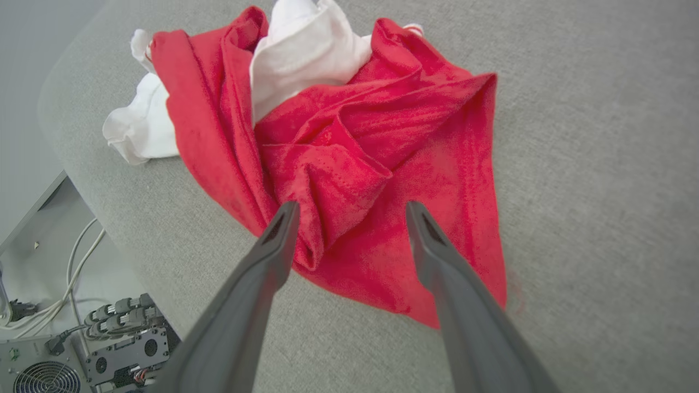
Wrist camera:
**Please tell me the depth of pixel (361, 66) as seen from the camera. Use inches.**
Roughly 6.2 inches

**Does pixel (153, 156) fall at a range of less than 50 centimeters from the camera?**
Yes

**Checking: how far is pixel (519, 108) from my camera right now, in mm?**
Roughly 168 millimeters

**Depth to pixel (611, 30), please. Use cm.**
Roughly 17.5 centimeters

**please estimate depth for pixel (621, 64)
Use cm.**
Roughly 16.5 centimeters

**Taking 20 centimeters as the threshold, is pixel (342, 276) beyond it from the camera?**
No

